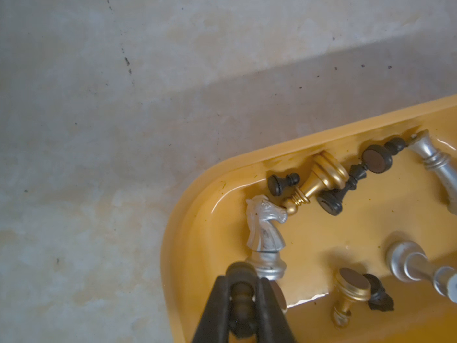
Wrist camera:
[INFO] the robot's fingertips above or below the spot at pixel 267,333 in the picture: Above.
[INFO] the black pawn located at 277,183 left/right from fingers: 3.2 centimetres right.
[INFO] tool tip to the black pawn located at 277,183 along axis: 7.0 centimetres.
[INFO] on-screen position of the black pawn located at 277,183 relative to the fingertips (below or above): Above.
